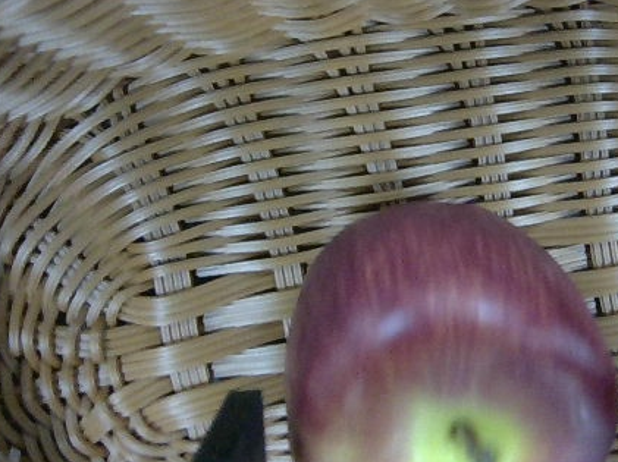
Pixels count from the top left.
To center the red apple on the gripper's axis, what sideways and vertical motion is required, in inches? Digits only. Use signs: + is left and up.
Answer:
[+0.1, +0.7]
